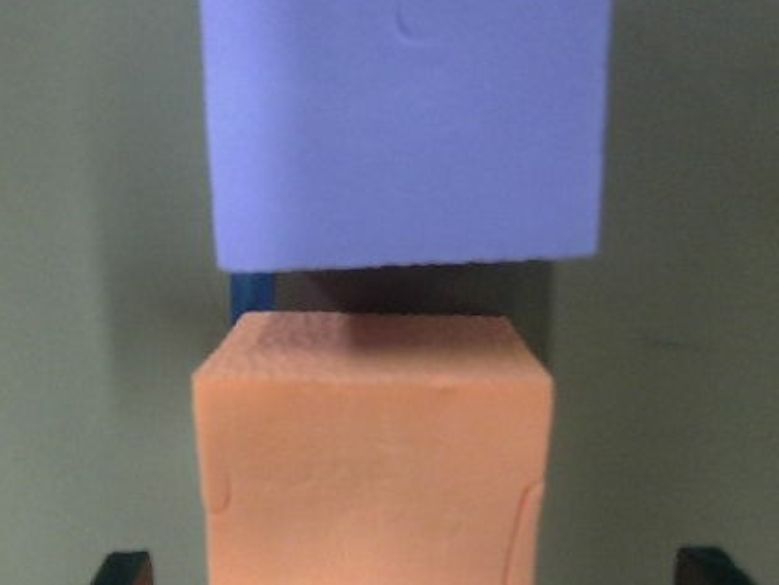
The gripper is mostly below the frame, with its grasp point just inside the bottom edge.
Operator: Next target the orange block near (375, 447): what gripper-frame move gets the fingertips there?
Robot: Left by 0.3 inches, then up by 1.1 inches, then back by 0.5 inches
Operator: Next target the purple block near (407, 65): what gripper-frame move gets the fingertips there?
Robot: Left by 0.1 inches, then up by 3.4 inches, then back by 0.7 inches
